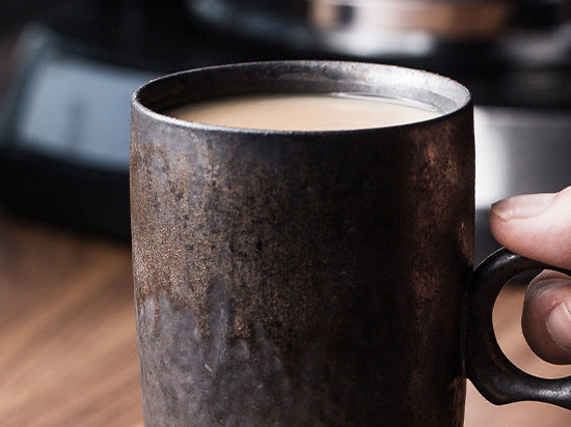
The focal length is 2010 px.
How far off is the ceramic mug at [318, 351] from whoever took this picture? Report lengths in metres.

About 0.421 m from the camera.

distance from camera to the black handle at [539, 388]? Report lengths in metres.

It's about 0.442 m away.

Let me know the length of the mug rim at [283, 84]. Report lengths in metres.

0.075 m or so.

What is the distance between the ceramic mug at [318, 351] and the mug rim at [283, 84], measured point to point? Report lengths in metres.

Roughly 0.074 m in a straight line.

